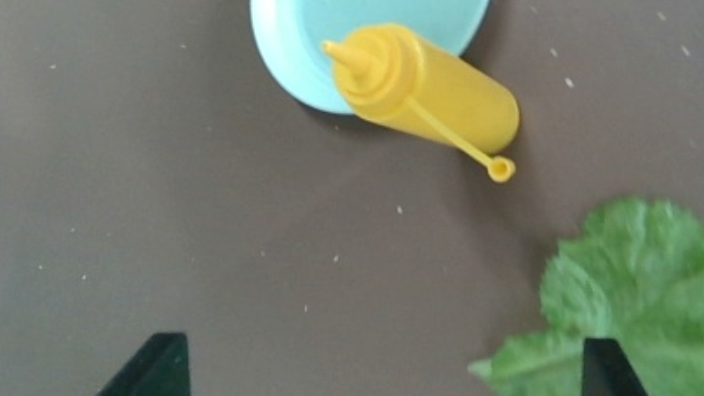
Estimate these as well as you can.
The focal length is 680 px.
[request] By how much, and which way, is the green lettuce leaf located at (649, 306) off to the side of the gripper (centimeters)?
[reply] Right 13.1 centimetres.
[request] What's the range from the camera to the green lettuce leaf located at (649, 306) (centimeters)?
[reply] 37.4 centimetres.
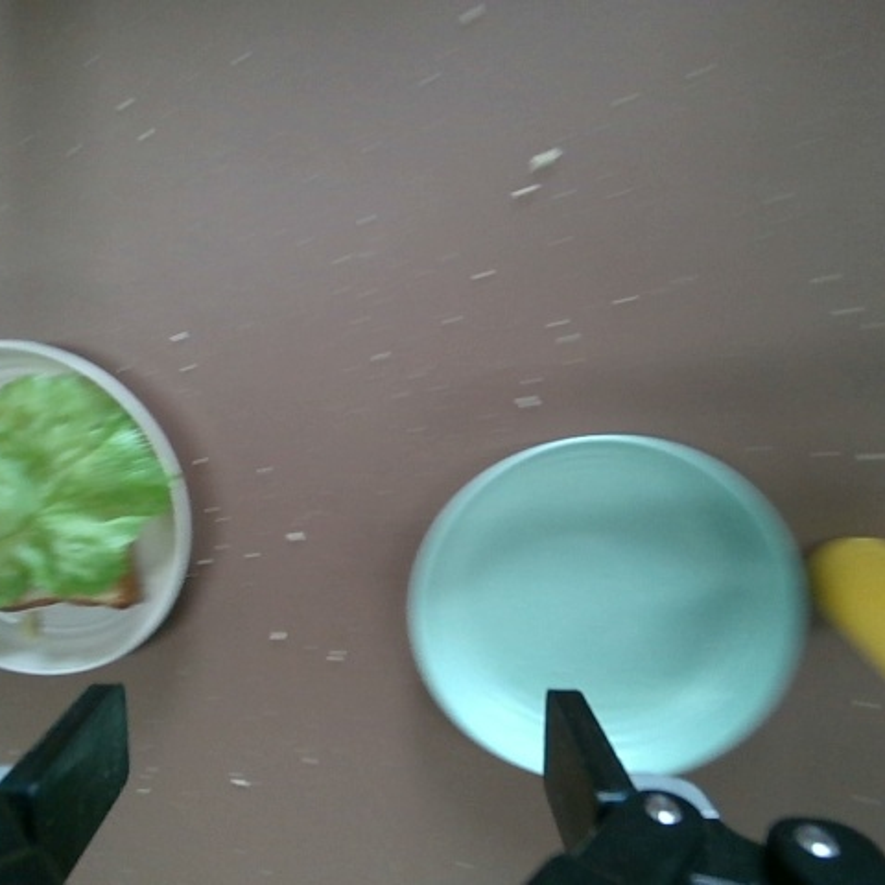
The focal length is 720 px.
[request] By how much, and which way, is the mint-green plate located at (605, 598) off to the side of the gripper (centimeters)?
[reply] Right 13.3 centimetres.
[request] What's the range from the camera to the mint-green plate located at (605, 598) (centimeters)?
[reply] 39.6 centimetres.
